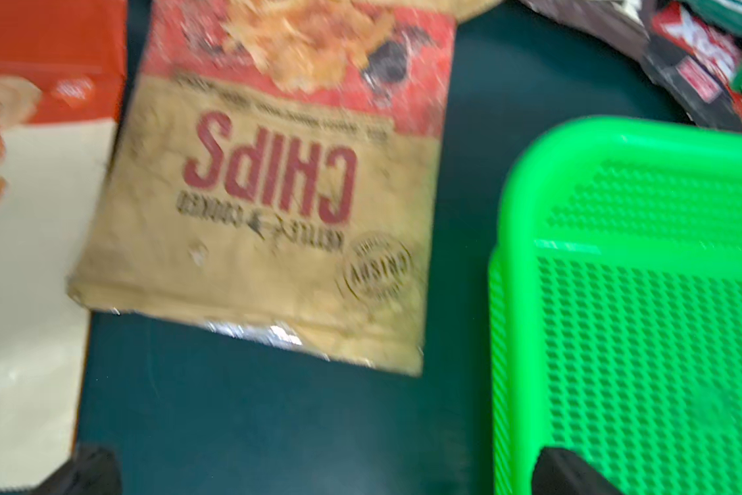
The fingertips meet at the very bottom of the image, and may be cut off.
Operator: how much further does the gripper need to advance to be level with the green basket at (730, 282)
Robot: about 19.0cm
Operator: Is the tan CHIPS bag at (261, 233) on the gripper's right or left side?
Robot: left
Operator: What's the sideways correction so the jaws line up with the green basket at (730, 282)?
Robot: right: 27.6cm
Operator: How far forward of the tool tip is the tan CHIPS bag at (261, 233), along the tool axis?
Robot: about 17.9cm
